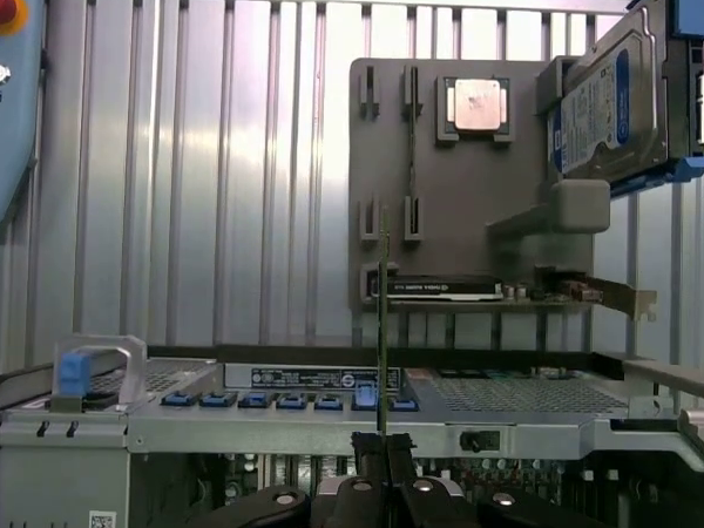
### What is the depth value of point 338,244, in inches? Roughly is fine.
16 in.

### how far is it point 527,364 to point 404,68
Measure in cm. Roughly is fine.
26 cm.

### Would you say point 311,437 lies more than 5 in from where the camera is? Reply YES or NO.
YES.

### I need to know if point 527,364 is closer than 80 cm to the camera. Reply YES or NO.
YES.

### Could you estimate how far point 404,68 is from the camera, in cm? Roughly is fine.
38 cm.

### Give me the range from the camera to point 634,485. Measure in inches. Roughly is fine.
14 in.

